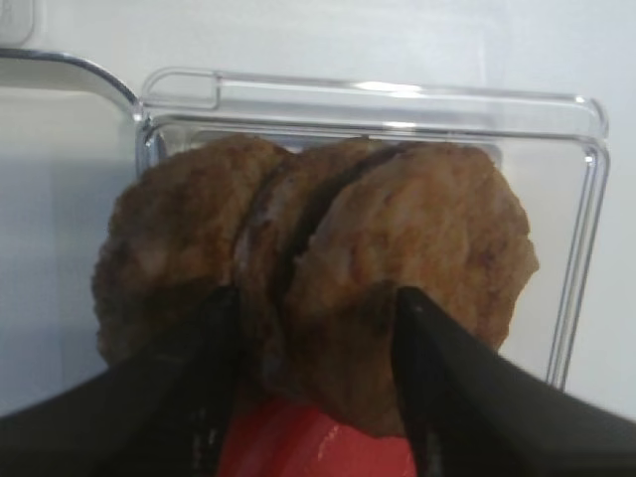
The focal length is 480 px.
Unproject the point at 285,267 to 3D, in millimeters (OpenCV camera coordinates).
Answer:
(-10, 12, 134)

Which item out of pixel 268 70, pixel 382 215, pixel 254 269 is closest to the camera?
pixel 382 215

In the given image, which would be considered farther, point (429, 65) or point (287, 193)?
point (429, 65)

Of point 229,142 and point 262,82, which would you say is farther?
point 262,82

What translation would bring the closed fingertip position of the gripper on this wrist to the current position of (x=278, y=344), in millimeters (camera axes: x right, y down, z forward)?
(-11, 9, 15)

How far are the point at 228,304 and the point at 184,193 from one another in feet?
0.11

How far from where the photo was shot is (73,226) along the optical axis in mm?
174

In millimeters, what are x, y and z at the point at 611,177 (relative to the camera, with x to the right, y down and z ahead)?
(120, -19, 202)

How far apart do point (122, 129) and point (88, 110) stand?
12 millimetres

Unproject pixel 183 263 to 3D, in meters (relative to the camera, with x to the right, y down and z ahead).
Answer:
(-0.035, 0.010, 0.124)

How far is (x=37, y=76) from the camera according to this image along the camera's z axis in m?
0.15

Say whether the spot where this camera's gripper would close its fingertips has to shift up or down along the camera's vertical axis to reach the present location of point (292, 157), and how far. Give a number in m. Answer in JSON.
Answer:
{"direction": "up", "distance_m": 0.044}

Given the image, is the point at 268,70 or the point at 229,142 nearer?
the point at 229,142

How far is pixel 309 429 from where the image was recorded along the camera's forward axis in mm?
167

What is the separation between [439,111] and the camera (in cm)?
18.5

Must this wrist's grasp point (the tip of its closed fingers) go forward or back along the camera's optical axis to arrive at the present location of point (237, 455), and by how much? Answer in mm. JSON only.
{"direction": "forward", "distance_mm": 35}

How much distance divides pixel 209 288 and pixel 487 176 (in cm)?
8.2

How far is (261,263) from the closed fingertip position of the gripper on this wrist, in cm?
2.4

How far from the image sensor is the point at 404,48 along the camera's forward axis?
17.8 centimetres

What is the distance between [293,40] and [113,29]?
60 mm

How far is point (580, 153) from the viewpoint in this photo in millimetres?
198

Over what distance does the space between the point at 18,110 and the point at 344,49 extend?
0.11 meters

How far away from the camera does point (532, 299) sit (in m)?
0.21

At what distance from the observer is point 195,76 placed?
169mm

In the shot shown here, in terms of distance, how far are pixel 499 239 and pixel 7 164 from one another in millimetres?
164

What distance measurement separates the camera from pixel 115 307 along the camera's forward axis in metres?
0.12

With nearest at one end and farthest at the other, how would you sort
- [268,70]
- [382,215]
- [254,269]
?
[382,215] < [254,269] < [268,70]
